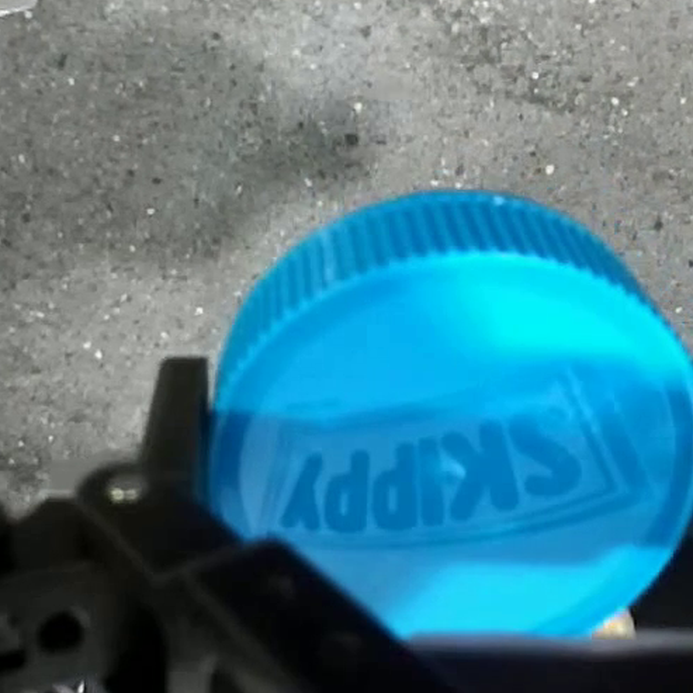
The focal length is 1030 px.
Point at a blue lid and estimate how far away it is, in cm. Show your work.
Position in the image: (457, 458)
Edge pixels: (255, 284), (676, 547)
Size in pixels = √((676 − 255)² + (547 − 284)²) = 496 px
Physical size ≈ 7.0 cm
Distance = focal length × physical size / size in pixels = 1030 × 7.0 / 496 = 14.5 cm
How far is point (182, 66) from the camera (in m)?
0.310
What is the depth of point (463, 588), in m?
0.150
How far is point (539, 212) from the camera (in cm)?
14.5
